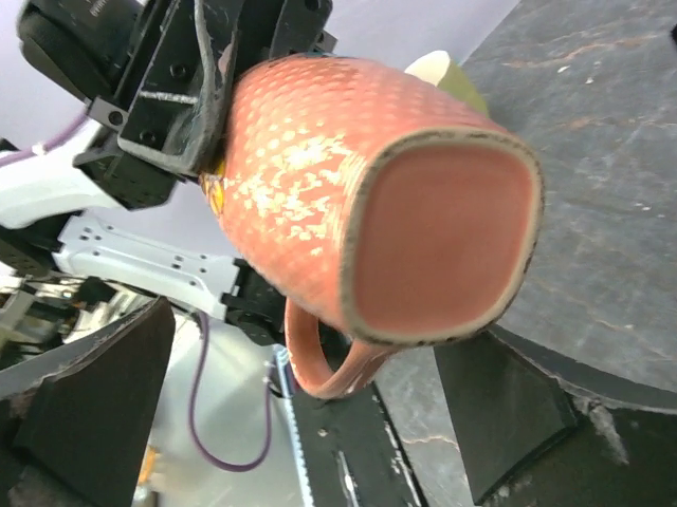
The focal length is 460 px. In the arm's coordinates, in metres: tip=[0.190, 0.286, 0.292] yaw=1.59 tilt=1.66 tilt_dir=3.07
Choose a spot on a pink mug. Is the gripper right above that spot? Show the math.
Pink mug: pixel (374, 190)
Spot straight below the gripper: below the image
Gap right in the image: about 0.057 m
Gap up in the image: about -0.026 m, ignoring height (the point only appears above the landing spot because of the viewpoint)
Image right, in the arm's axes = (cos(yaw), sin(yaw)) = (cos(1.59), sin(1.59)) = (-0.019, 1.000)
Image up, in the arm's axes = (-sin(yaw), cos(yaw)) = (-1.000, -0.019)
Move = gap right * image right + gap up * image up = 0.057 * (-0.019, 1.000) + (-0.026) * (-1.000, -0.019) = (0.025, 0.057) m
Goal = tip + move = (0.190, 0.286) + (0.025, 0.057) = (0.215, 0.343) m
Distance to move = sqrt(0.025^2 + 0.057^2) = 0.062 m
Lined up (within 0.02 m)? 0.062 >= 0.02, so no
